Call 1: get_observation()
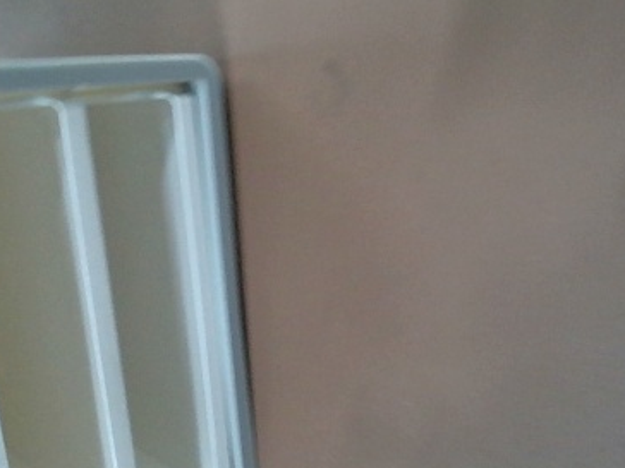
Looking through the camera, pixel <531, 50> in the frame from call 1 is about 25.2 centimeters away.
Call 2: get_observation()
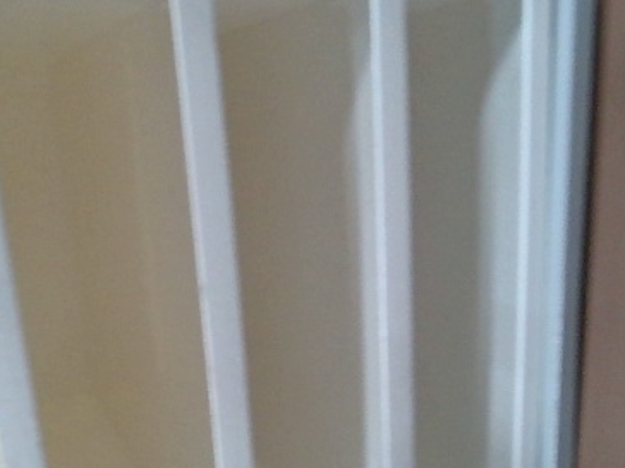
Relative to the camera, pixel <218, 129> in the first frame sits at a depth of 36.3 centimeters.
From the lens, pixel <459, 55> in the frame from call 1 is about 27.1 centimeters away.
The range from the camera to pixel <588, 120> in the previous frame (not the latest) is 24.2 centimeters.
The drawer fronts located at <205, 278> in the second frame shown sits 20.1 centimeters from the camera.
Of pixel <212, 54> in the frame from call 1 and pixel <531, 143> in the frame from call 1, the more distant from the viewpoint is pixel <212, 54> in the frame from call 1.
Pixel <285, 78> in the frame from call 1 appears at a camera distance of 33.6 centimeters.
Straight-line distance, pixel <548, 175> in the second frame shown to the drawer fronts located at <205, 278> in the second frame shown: 14.4 centimeters.
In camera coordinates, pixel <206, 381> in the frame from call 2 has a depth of 21.4 centimeters.
